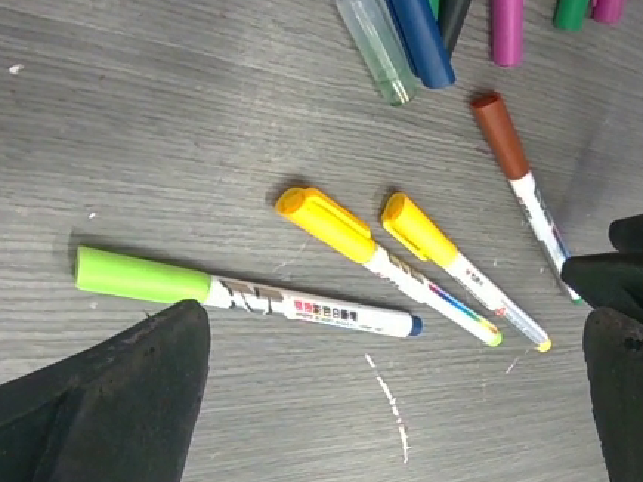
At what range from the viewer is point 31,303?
0.20 meters

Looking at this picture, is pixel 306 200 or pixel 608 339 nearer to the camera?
pixel 608 339

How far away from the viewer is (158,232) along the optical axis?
8.27 inches

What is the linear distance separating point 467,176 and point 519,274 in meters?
0.07

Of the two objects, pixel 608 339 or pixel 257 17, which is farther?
pixel 257 17

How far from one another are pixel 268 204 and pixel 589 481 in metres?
0.34

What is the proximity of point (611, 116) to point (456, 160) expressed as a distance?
92 millimetres

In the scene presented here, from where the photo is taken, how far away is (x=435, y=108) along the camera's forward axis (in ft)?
0.78

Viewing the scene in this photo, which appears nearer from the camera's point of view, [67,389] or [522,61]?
[67,389]

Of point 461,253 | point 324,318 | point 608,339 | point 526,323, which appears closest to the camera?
point 608,339

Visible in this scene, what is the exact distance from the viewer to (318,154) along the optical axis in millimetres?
224

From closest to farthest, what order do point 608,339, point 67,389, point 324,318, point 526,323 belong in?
1. point 67,389
2. point 608,339
3. point 324,318
4. point 526,323

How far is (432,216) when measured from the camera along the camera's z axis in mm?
261

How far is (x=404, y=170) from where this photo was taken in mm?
244

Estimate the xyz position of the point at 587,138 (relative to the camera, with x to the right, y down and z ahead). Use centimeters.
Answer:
(12.4, -4.8, 28.4)

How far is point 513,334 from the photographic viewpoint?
0.32m

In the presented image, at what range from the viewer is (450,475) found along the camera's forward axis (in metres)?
0.34

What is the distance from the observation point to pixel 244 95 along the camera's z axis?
204 mm

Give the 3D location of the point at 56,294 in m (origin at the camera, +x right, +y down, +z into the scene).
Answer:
(-0.079, 0.016, 0.204)

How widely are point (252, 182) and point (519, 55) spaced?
4.36 inches

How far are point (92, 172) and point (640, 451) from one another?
160 millimetres

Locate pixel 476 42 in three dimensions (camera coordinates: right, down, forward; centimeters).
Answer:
(5.9, -7.5, 23.4)

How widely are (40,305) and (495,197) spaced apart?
17.9cm
